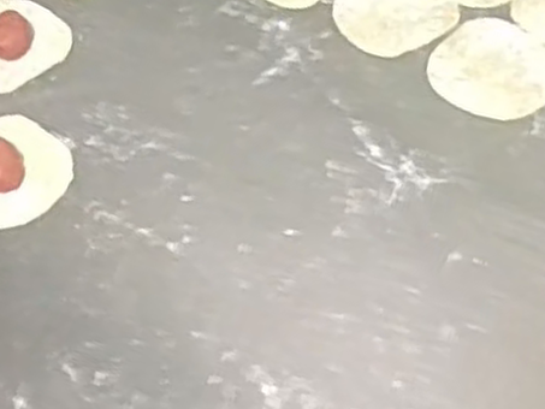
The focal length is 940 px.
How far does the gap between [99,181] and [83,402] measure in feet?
0.483

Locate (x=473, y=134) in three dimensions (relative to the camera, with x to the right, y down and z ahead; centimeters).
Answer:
(12.9, -4.6, 61.2)

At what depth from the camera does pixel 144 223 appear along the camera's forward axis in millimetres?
591

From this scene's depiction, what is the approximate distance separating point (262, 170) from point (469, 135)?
0.445 feet

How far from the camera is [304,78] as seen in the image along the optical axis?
64.8cm

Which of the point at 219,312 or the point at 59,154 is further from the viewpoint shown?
the point at 59,154

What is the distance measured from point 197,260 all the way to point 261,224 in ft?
0.152

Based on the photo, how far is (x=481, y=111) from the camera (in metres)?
0.621

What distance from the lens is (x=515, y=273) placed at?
563 mm

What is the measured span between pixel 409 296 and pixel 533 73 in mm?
184

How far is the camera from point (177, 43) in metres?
0.672

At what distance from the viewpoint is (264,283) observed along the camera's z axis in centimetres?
56.4

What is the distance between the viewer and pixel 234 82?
25.62 inches

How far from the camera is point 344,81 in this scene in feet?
2.115

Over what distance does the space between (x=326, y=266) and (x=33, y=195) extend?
195 mm

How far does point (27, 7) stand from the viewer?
0.689 meters

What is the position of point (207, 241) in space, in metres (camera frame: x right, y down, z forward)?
(-0.040, 0.022, 0.580)

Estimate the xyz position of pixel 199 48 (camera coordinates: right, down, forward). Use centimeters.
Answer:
(-5.2, -11.1, 66.7)

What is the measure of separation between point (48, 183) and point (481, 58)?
0.988ft

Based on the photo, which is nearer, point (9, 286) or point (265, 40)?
point (9, 286)
